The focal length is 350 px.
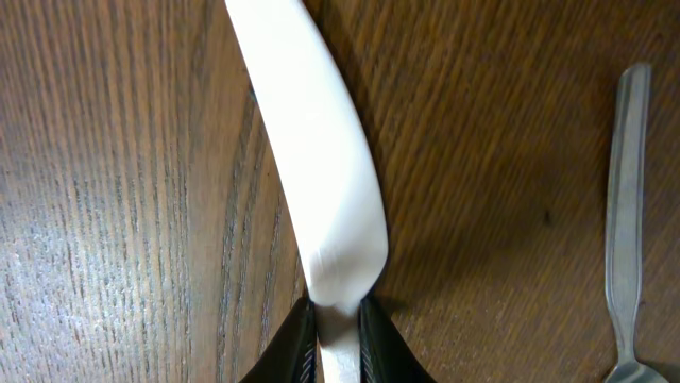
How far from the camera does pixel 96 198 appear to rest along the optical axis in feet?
0.26

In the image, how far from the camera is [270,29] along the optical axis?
6.8 centimetres

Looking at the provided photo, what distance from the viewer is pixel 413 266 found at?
0.09 metres

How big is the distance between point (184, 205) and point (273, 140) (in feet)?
0.09

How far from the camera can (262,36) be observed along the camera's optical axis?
0.224ft

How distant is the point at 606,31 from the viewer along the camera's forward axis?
0.238ft

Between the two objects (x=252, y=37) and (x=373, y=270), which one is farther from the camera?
(x=373, y=270)

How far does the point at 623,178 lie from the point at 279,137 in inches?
3.36

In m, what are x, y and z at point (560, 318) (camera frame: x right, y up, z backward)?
(0.068, -0.039, -0.105)

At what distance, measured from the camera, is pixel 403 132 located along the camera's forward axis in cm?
7.9

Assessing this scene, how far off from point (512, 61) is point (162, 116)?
7.6 centimetres

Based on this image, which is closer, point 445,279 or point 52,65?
point 52,65

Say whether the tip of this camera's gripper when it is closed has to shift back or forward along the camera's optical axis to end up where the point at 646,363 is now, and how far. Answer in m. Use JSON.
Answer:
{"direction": "forward", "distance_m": 0.021}

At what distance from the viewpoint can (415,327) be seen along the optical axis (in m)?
0.10

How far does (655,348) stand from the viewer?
113 mm

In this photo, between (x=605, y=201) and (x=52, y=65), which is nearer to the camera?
(x=52, y=65)

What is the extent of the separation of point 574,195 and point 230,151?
8.6cm

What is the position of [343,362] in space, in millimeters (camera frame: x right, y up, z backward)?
(1, -51, -104)

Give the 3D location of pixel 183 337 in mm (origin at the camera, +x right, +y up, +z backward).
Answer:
(-46, -42, -99)

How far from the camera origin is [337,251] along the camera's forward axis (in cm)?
8.8

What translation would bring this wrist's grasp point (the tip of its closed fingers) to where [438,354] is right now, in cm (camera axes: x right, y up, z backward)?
(3.2, -1.7, -1.3)

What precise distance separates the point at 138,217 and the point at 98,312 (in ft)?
0.11

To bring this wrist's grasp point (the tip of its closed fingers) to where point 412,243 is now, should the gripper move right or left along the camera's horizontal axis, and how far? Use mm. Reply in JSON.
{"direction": "right", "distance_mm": 20}

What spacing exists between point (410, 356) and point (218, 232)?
0.05 m

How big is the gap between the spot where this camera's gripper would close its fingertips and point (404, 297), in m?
0.02
